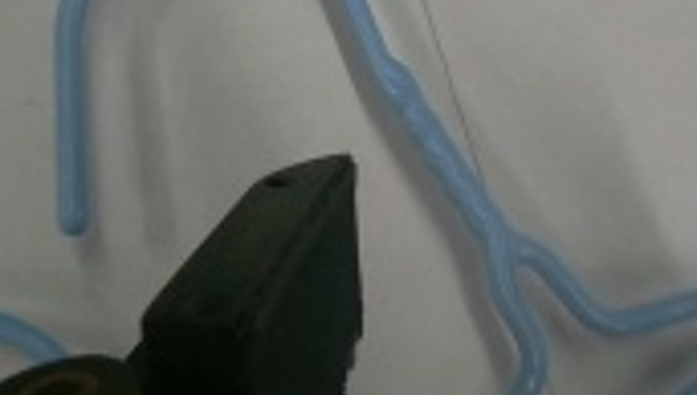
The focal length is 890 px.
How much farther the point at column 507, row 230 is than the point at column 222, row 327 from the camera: 3.1 inches.
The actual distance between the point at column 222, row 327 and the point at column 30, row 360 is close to 3.8 inches.
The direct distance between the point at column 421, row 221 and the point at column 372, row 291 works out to 0.6 inches.
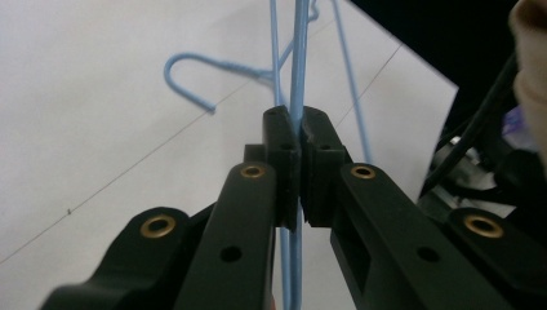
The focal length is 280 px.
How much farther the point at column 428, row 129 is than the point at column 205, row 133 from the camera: 4.6 inches.
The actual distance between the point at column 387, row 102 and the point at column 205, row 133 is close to 8.9 inches.
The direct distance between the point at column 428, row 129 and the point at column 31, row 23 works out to 15.7 inches.
